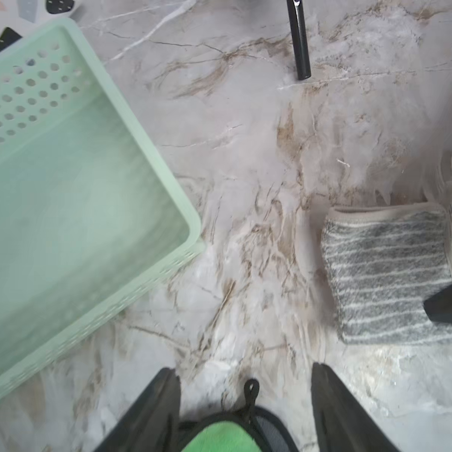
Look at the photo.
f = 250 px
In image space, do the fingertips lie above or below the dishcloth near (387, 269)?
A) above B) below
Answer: B)
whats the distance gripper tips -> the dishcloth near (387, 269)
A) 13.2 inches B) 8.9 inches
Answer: B)
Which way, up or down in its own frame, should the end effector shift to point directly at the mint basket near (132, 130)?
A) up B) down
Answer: A)
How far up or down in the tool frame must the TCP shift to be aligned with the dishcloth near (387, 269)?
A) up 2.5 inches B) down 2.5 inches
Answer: B)
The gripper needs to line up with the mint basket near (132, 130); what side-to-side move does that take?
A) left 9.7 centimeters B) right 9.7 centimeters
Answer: A)
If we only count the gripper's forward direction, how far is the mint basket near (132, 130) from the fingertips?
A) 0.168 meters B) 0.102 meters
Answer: A)
